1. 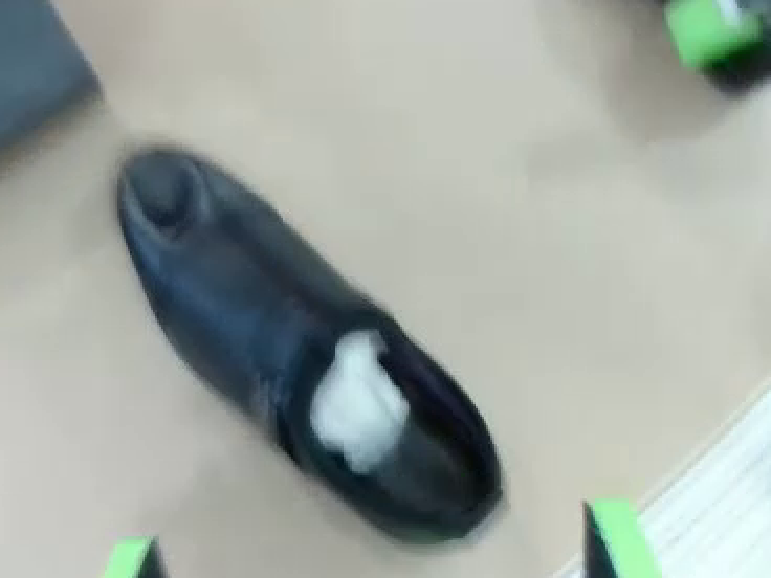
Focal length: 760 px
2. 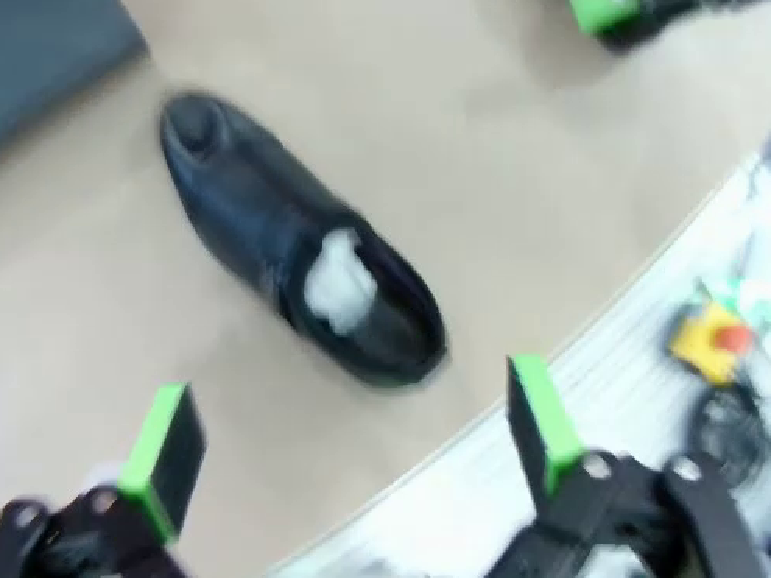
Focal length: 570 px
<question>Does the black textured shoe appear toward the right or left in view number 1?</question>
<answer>left</answer>
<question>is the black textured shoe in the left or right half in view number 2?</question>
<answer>left</answer>
